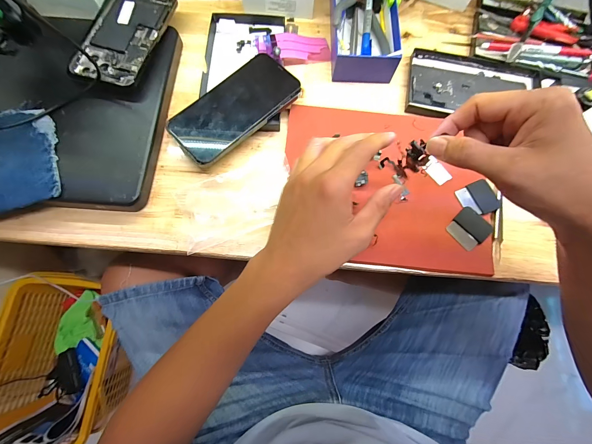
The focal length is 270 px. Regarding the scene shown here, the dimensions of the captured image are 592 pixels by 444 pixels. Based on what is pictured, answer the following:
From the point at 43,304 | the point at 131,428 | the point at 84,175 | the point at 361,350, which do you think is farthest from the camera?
the point at 43,304

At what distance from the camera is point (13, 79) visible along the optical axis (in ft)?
1.07

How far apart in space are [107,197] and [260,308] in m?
0.22

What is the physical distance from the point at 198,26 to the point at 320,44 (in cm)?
17.6

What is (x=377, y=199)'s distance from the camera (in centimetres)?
22.5

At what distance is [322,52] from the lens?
37.7 cm

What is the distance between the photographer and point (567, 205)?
0.18 m

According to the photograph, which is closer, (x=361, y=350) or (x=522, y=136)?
(x=522, y=136)

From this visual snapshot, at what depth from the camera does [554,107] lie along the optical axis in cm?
17.1

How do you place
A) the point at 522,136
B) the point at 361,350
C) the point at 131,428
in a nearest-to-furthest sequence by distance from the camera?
the point at 522,136, the point at 131,428, the point at 361,350

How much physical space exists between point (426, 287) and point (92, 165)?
22.68 inches

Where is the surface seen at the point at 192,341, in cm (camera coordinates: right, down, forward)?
(-9.0, 10.4, 23.1)

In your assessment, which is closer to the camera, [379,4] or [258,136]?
[258,136]

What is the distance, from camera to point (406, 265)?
306 millimetres

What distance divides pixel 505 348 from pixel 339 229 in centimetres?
40.7

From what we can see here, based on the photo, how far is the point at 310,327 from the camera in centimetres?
96.3

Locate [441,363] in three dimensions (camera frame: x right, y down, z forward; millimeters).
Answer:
(224, 219, 412)

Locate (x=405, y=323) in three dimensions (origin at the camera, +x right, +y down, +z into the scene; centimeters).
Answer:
(19.0, 17.6, 46.1)

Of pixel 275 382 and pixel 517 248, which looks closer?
pixel 517 248

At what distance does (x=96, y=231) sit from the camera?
303mm

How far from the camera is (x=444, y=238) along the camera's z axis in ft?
1.01

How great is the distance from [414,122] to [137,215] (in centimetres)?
35.8

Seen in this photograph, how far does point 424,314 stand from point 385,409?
0.524 feet
